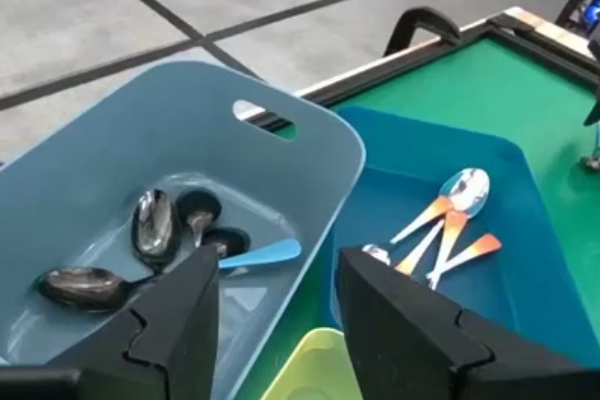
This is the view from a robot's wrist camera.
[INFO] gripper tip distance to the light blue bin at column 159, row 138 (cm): 32
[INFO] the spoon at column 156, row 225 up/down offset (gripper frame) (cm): 11 down
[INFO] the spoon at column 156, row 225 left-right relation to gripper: left
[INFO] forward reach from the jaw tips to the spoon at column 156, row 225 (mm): 266
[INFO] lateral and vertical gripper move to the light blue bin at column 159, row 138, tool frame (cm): 7 left; 5 down
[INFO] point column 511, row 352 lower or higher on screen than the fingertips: lower
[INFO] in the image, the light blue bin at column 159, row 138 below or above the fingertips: above
